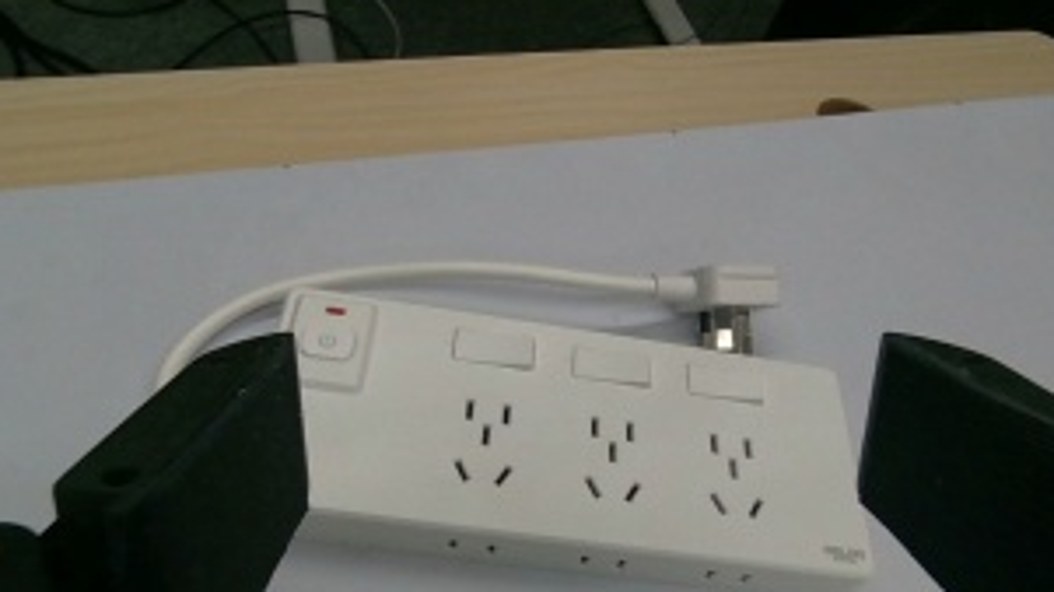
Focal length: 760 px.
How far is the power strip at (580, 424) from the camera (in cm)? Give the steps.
Physical size ≈ 8.7 cm
Opposite edges: (563, 566), (592, 333)
Size in pixels = √((592 − 563)² + (566 − 333)²) = 235 px
Depth = focal length × physical size ÷ size in pixels = 760 × 8.7 ÷ 235 = 28.1 cm
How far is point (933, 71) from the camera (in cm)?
51.9
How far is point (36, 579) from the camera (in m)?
0.061
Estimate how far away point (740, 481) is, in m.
0.264
